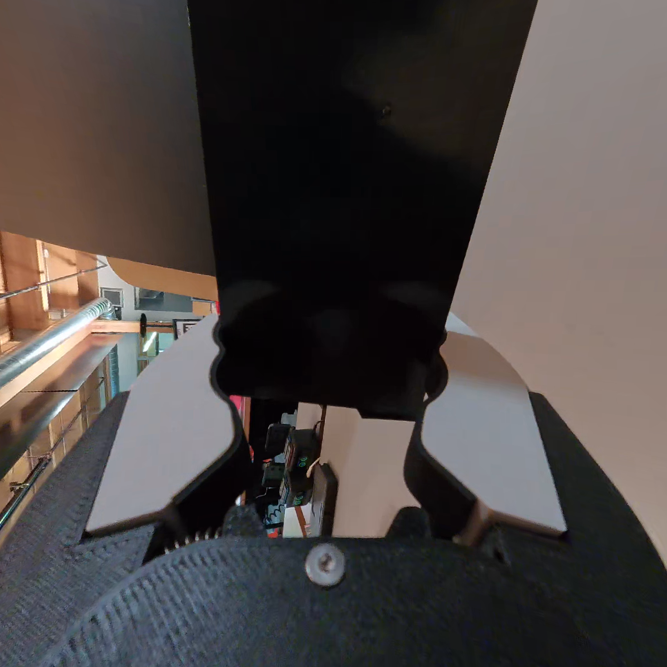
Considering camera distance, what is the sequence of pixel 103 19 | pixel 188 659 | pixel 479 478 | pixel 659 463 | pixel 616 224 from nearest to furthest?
pixel 188 659 < pixel 479 478 < pixel 659 463 < pixel 616 224 < pixel 103 19

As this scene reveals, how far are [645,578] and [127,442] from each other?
3.88 inches

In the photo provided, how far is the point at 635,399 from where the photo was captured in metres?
0.171

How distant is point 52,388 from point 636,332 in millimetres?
5284

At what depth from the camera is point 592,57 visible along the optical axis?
19.8cm

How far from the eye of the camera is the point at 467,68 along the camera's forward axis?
0.075 m

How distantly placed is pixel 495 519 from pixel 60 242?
0.576 meters

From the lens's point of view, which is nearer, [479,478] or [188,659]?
[188,659]

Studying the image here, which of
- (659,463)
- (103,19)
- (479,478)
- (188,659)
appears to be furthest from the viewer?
(103,19)

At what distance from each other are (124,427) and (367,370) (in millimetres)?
73

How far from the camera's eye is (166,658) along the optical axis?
0.132ft

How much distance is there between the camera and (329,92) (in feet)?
0.253

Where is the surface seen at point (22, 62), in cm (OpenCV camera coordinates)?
(-37.0, -32.1, 39.7)

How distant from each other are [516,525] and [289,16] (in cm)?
11.0

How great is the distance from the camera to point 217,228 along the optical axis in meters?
0.093

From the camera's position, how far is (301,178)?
0.086 meters

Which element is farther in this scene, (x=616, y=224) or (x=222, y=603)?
(x=616, y=224)

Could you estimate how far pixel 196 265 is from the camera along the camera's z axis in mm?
400

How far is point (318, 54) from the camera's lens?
7.4cm

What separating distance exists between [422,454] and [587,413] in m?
0.178

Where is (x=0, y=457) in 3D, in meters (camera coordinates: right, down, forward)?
(-2.732, 1.020, 2.667)

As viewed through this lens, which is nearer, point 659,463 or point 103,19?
point 659,463

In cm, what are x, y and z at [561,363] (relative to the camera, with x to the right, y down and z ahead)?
(14.3, 1.9, 20.8)
